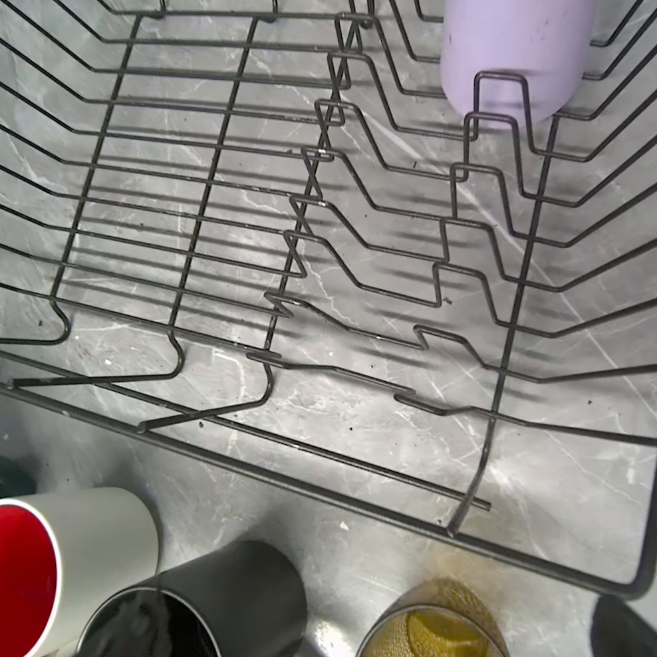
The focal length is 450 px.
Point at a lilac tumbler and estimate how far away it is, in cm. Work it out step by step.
Location: (514, 46)
Opposite edges: (443, 39), (587, 52)
Apparent size = √((587 - 443)² + (52 - 39)²) = 145 px
Actual size ≈ 7.4 cm
Depth = focal length × actual size / apparent size = 450 × 7.4 / 145 = 23.0 cm
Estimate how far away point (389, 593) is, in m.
0.276
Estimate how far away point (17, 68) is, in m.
0.417
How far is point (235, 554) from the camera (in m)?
0.271
